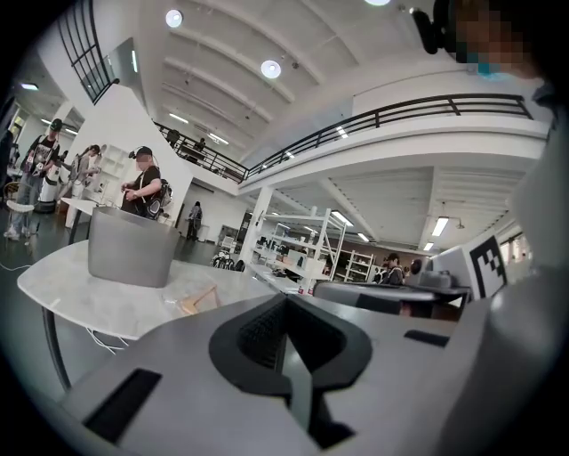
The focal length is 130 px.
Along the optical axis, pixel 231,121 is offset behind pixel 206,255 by 1.54m.
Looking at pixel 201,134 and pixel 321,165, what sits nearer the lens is pixel 321,165.
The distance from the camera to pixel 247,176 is 5.53m.
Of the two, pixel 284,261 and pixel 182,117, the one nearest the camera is pixel 284,261.
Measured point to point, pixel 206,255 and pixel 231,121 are 6.26m apart.
